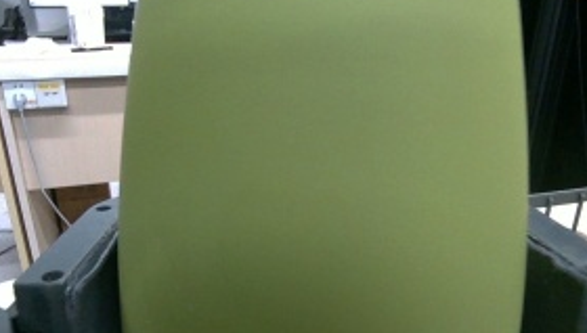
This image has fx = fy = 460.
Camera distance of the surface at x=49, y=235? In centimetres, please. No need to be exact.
roughly 161 cm
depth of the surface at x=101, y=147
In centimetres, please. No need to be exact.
roughly 146 cm
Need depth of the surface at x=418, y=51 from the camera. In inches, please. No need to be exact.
roughly 2 in
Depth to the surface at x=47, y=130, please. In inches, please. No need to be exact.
roughly 54 in
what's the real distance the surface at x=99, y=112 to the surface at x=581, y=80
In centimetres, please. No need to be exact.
roughly 148 cm
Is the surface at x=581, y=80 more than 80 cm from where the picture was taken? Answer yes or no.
yes
